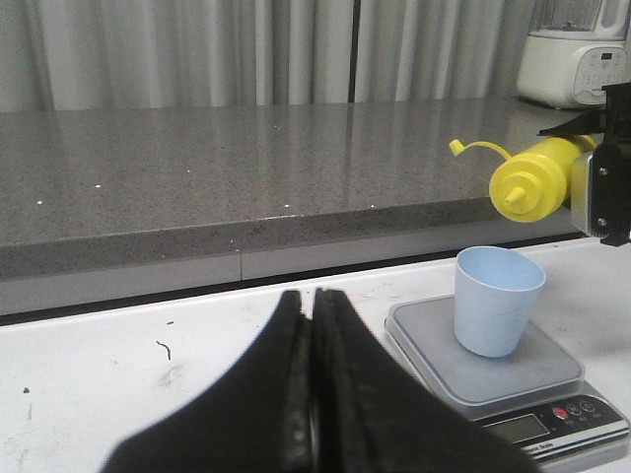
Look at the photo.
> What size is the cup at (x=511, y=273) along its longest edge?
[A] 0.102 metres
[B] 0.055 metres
A
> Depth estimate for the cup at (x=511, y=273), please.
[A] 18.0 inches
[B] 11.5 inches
A
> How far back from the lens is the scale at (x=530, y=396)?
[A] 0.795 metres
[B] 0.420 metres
B
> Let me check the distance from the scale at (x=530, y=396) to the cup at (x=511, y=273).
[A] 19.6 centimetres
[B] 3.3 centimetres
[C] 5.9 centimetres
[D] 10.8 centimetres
D
